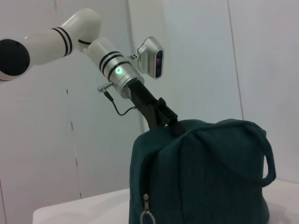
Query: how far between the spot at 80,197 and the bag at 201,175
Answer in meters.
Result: 1.181 m
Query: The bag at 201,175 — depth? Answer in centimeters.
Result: 34.5 cm
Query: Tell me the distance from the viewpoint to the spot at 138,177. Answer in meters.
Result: 0.340 m
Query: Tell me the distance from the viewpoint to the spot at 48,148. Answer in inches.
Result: 53.8 in
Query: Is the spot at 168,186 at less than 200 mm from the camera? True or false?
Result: false
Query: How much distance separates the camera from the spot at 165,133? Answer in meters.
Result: 0.391 m
